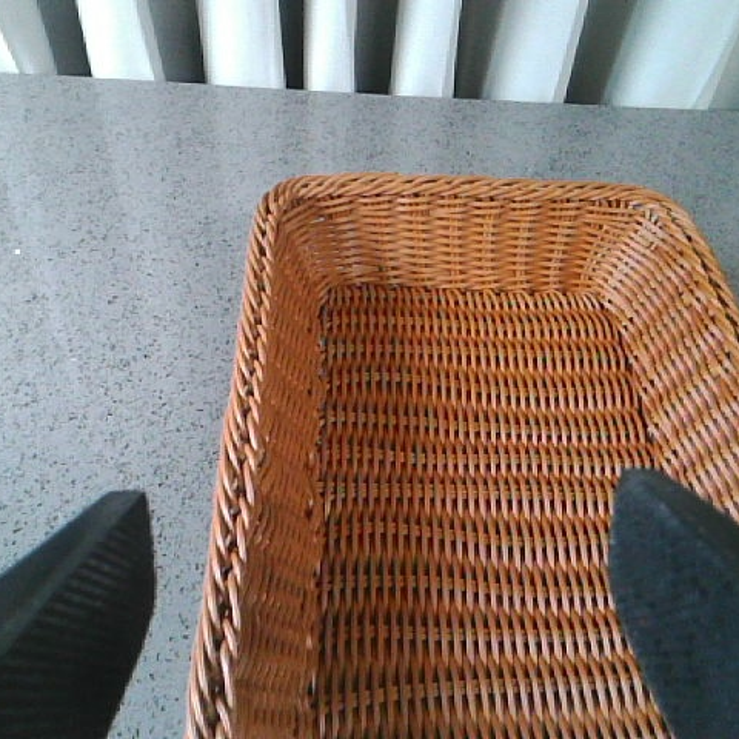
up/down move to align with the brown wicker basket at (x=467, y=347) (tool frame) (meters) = 0.079 down
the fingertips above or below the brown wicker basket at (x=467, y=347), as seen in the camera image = below
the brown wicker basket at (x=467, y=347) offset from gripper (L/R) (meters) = 0.041 right
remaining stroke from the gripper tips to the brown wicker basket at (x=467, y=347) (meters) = 0.293
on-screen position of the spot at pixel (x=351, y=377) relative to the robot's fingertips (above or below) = above
